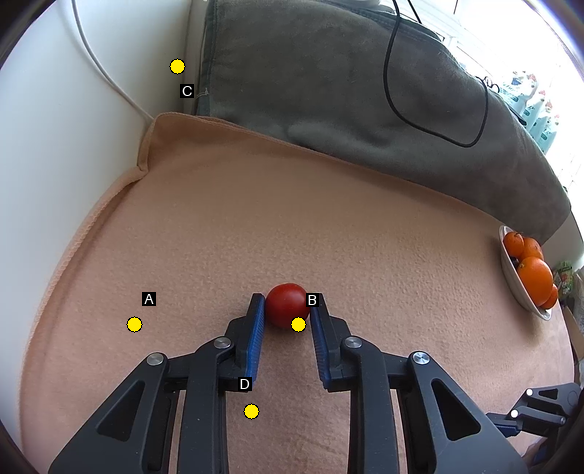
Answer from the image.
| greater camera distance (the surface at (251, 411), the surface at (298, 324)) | the surface at (298, 324) |
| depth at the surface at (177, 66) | 6.6in |
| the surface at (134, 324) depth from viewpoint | 3.9in |
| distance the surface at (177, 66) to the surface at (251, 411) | 12.1in |
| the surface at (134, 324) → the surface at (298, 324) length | 3.7in |
